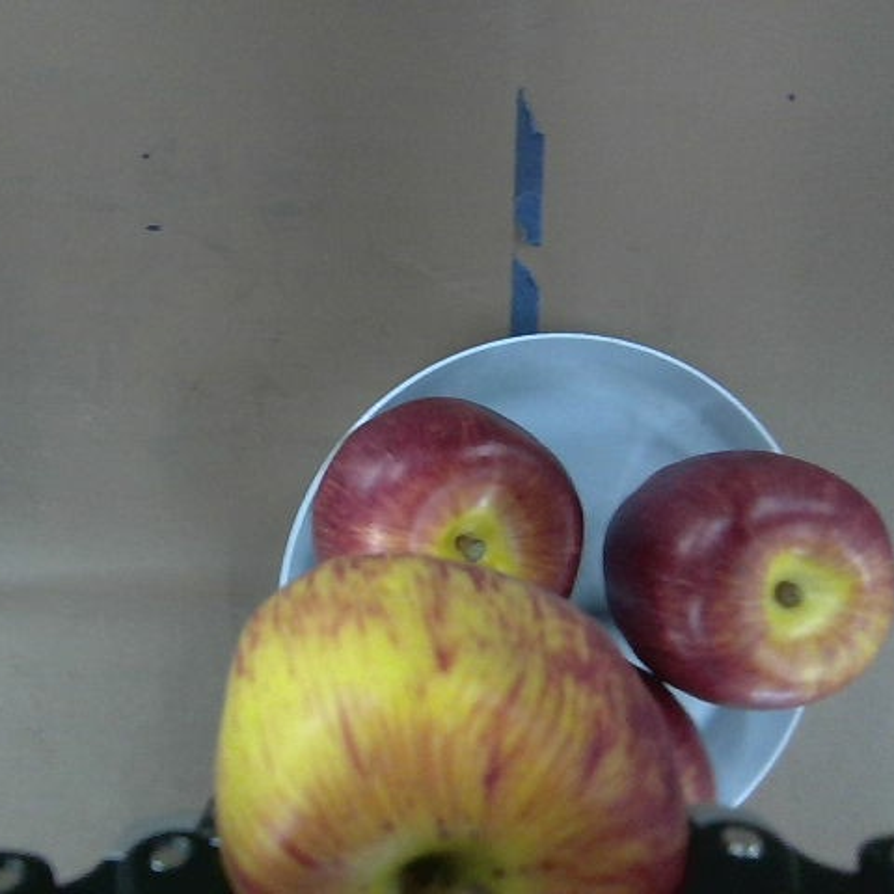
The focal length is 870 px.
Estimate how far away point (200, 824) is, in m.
0.12
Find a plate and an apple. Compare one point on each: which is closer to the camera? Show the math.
Plate: pixel (621, 408), depth ≈ 30.2 cm
Apple: pixel (749, 563), depth ≈ 23.8 cm
Compare the depths: 23.8 < 30.2
Answer: apple
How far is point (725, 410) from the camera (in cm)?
29.3
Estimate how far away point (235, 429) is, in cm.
29.9
